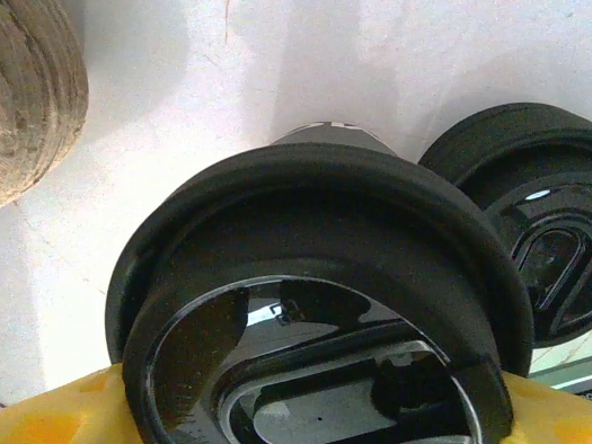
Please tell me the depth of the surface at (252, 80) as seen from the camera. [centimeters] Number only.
17.5

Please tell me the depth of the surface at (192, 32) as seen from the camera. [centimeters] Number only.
16.8

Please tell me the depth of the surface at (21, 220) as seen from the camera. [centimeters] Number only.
20.7

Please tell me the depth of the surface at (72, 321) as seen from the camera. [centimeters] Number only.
23.3

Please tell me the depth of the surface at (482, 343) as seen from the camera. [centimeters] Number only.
7.3

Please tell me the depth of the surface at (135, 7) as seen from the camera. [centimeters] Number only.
16.5

